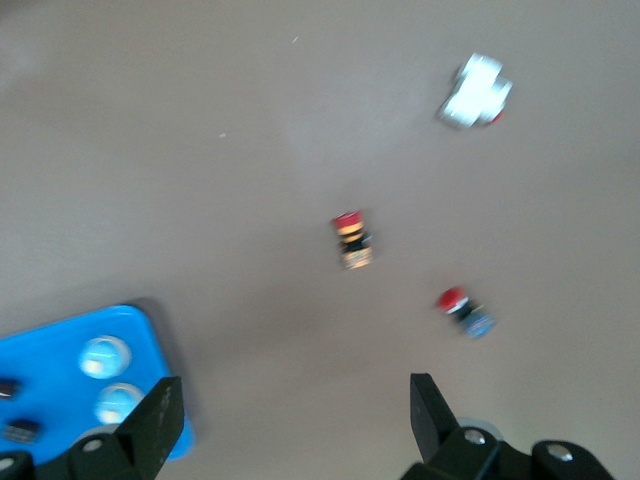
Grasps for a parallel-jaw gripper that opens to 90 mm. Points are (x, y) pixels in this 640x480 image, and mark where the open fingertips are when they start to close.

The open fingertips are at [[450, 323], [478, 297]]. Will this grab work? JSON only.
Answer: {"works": true}

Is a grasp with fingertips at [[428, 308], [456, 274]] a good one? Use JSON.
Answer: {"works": false, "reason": "slips"}

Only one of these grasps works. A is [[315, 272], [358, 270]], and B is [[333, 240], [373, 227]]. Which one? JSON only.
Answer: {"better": "B", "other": "slips"}

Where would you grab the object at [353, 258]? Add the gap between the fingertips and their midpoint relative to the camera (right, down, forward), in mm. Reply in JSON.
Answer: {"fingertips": [[336, 242], [373, 234]], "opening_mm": 56, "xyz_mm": [47, -5, 571]}

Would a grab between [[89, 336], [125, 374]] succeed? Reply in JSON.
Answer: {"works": true}

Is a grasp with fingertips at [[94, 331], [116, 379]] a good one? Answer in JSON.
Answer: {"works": true}

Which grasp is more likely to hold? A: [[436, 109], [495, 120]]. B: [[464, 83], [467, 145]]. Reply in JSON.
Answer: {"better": "A", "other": "finger_hits_object"}

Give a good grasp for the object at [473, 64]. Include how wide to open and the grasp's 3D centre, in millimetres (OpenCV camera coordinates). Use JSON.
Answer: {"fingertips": [[458, 65], [485, 125]], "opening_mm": 90, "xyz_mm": [209, -203, 536]}

